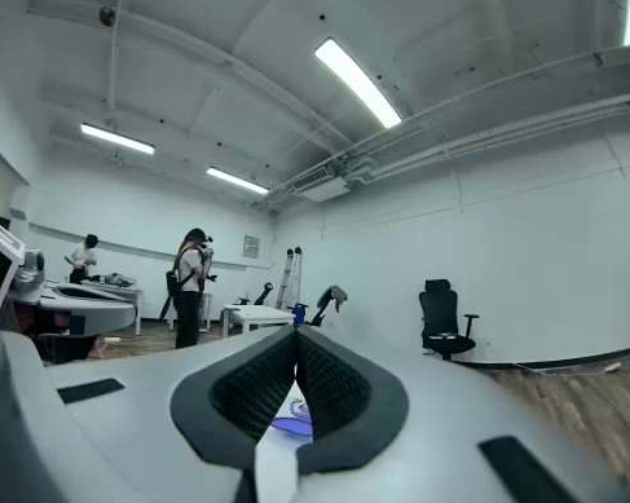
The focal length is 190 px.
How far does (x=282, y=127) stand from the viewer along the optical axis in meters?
2.68

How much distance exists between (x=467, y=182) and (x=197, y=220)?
511.4 centimetres

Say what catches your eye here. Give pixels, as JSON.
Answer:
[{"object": "blue lid", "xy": [291, 417]}]

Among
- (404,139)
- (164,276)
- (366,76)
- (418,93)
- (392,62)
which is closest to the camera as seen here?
(366,76)

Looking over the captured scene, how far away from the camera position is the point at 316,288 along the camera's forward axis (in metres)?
4.07

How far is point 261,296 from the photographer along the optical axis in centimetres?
401.9

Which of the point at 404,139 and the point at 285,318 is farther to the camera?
the point at 404,139

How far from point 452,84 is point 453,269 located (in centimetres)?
265.7

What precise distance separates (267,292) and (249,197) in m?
2.42

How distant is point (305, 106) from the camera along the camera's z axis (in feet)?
7.30

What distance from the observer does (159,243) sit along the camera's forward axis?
3250mm

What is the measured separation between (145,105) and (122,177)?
1.77 meters

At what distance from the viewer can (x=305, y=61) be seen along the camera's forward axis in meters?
1.69

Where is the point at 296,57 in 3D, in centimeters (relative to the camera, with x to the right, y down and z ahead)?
(-16.5, -228.0, 163.5)

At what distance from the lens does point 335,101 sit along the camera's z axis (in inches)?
90.82

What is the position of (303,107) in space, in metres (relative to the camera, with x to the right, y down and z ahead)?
(-0.129, -1.975, 2.250)

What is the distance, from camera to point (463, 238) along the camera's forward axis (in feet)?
7.76

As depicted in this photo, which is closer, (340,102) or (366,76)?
(366,76)
